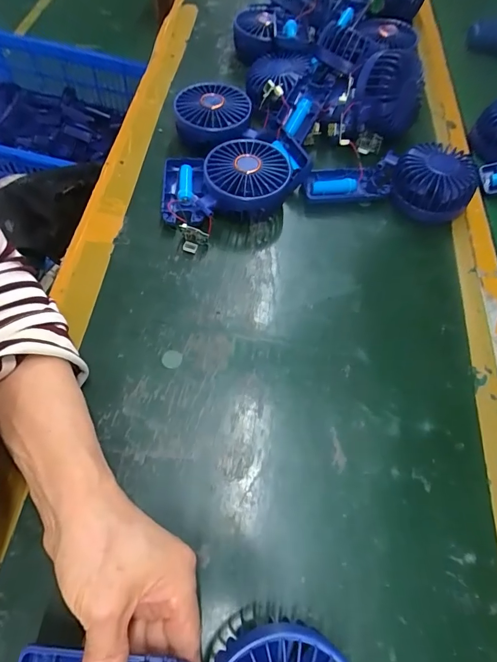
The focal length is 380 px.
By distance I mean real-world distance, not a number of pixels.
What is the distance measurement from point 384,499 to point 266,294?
19.6 cm

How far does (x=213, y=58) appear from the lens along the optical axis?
1.814ft

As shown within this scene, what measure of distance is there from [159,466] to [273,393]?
0.344 ft

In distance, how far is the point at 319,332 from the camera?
34.6cm

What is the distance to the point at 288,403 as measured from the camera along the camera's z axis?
1.024 feet

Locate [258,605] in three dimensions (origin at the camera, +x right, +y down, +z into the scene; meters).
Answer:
(0.006, 0.177, 0.247)

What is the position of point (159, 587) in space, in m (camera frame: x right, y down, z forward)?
(-0.048, 0.137, 0.205)

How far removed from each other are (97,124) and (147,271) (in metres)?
1.065

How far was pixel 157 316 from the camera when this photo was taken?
1.121ft

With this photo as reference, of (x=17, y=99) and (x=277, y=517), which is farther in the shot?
(x=17, y=99)

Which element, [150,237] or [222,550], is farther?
[150,237]

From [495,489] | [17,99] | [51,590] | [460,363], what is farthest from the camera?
[17,99]

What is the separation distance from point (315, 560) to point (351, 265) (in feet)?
0.857

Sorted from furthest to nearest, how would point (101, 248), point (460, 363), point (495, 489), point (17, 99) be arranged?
point (17, 99)
point (101, 248)
point (460, 363)
point (495, 489)

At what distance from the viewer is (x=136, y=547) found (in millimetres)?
201

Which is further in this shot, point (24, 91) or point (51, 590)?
point (24, 91)

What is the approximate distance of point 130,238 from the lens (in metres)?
0.382

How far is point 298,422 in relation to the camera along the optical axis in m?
0.305

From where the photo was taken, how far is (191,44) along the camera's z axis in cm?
57.3

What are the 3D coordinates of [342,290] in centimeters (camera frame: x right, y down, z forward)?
(9.1, -3.9, 36.9)

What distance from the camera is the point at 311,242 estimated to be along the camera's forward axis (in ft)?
1.319

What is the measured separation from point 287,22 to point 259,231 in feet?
1.002

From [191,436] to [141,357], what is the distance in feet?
0.264
